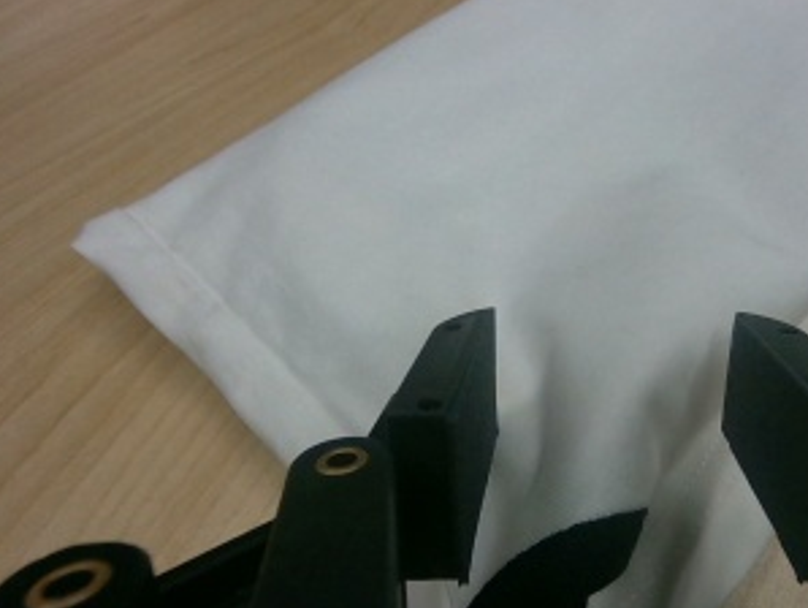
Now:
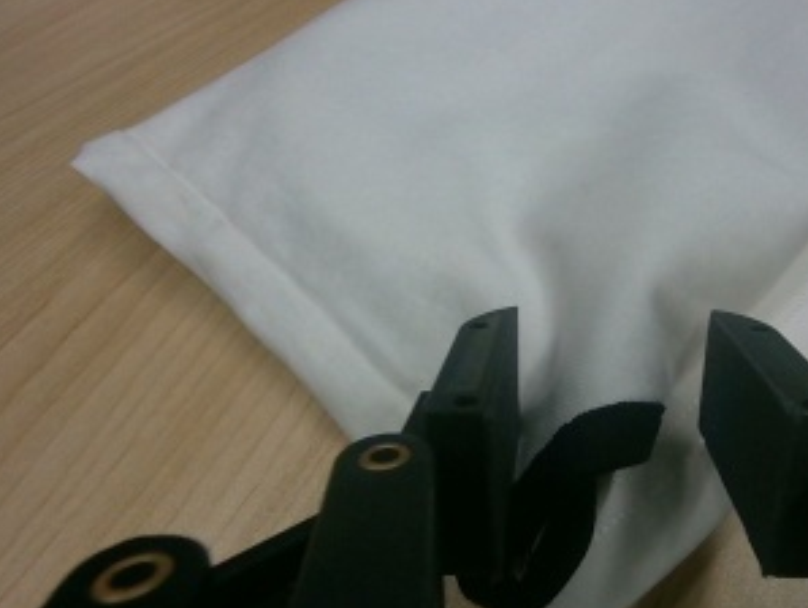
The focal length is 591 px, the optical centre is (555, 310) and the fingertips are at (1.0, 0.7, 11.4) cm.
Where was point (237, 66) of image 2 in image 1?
[238, 133]
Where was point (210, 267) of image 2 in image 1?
[203, 351]
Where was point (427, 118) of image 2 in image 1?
[423, 191]
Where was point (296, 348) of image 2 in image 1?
[285, 436]
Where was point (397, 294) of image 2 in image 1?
[387, 380]
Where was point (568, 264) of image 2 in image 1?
[560, 348]
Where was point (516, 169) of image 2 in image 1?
[510, 245]
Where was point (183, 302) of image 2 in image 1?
[177, 382]
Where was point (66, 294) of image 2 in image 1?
[61, 372]
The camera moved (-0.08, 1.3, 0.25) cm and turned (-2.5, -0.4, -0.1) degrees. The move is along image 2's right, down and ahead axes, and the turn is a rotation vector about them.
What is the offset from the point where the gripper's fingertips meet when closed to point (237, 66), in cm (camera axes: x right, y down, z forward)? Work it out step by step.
Same point in image 1: (238, 133)
Lens distortion: small
With the camera's turn undone = (238, 133) rotated by (2.5, 0.4, 0.1) degrees = (239, 105)
Disparity in y = 105 - 66 = 39 px
Pixels from centre = 105 - 310 = -205 px
Depth = (focal length · move down - pixels from centre · move ahead) / disparity = (591 · 1.3 - (-205) · 0.25) / 39 = (768.3 - (-51.25)) / 39 = 819.55 / 39 = 21.0 cm
Right of the camera ≈ -11.4 cm
Down from the camera ≈ -8.8 cm
Offset = (right, down, depth) - fingertips = (-11.4, -8.8, 21.0) - (1.0, 0.7, 11.4) = (-12.4, -9.5, 9.6) cm
Between the fingers? no
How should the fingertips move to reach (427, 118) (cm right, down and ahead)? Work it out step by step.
Same point in image 1: (423, 191)
Lens distortion: small
With the camera's turn undone = (423, 191) rotated by (2.5, 0.4, 0.1) degrees = (426, 164)
Disparity in y = 164 - 118 = 46 px
Pixels from centre = 164 - 310 = -146 px
Depth = (focal length · move down - pixels from centre · move ahead) / disparity = (591 · 1.3 - (-146) · 0.25) / 46 = (768.3 - (-36.5)) / 46 = 804.8 / 46 = 17.5 cm
Right of the camera = (x - centre x) · depth / focal length = (427 - 555) · 17.5 / 591 = -3.8 cm
Down from the camera = (y - centre y) · depth / focal length = (118 - 310) · 17.5 / 591 = -5.7 cm
Offset = (right, down, depth) - fingertips = (-3.8, -5.7, 17.5) - (1.0, 0.7, 11.4) = (-4.8, -6.4, 6.1) cm
Between the fingers? no
